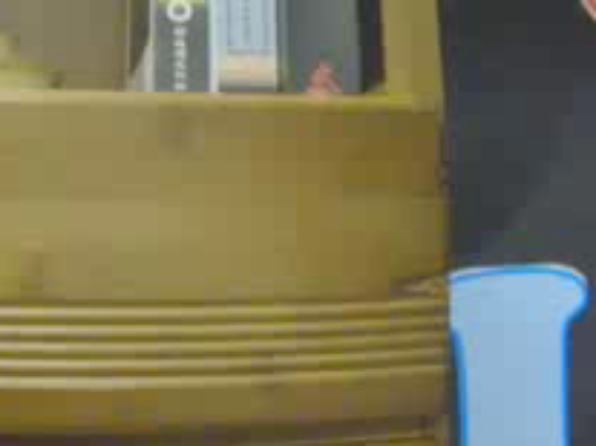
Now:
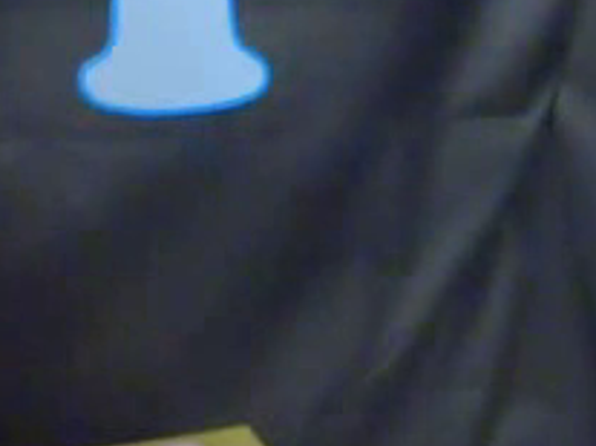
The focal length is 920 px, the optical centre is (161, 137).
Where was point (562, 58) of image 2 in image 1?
out of view
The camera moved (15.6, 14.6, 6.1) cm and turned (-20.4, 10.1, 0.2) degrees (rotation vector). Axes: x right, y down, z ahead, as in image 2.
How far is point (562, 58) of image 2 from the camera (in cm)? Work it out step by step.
Match in image 1: out of view, so can't triangulate
Depth ~ 86.7 cm
